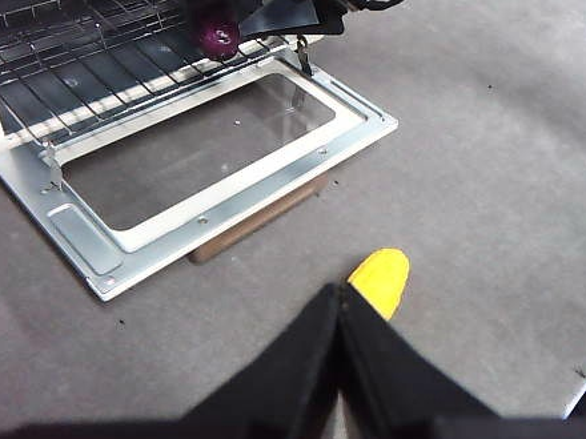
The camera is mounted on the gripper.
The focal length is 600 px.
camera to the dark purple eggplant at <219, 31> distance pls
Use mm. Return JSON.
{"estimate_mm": 506}
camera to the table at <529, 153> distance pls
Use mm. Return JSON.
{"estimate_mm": 591}
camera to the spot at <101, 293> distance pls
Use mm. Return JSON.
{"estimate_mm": 391}
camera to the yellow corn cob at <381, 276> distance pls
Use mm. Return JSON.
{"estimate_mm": 428}
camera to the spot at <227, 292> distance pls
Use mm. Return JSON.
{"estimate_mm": 458}
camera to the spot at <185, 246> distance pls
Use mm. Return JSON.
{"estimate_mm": 419}
